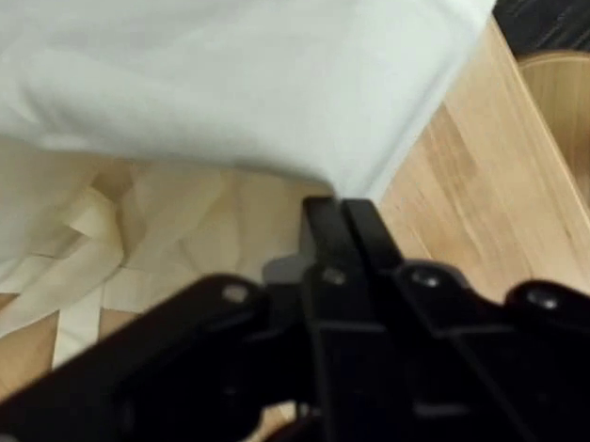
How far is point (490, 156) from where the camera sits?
40.5cm

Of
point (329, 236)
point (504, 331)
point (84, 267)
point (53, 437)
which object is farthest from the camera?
point (84, 267)

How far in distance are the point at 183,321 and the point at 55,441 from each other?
3.0cm

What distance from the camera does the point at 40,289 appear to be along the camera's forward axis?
0.374m

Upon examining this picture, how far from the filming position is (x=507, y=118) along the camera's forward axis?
0.402 metres

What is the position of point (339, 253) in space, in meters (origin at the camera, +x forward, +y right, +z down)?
(0.140, 0.008, 0.006)

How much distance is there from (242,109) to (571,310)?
0.268 ft

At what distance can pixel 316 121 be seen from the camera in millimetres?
165

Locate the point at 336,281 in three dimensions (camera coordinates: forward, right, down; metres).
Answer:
(0.127, 0.007, 0.011)

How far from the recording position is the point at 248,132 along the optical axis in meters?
0.162

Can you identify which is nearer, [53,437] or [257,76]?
[53,437]

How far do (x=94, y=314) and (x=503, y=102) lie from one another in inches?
10.31

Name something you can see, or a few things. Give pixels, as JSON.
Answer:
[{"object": "cream tote bag", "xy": [108, 25]}]

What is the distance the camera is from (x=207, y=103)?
0.161m

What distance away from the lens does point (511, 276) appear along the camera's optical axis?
0.415m

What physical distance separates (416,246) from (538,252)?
69mm

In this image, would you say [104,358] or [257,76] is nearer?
[104,358]

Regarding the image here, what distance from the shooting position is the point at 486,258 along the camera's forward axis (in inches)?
16.24
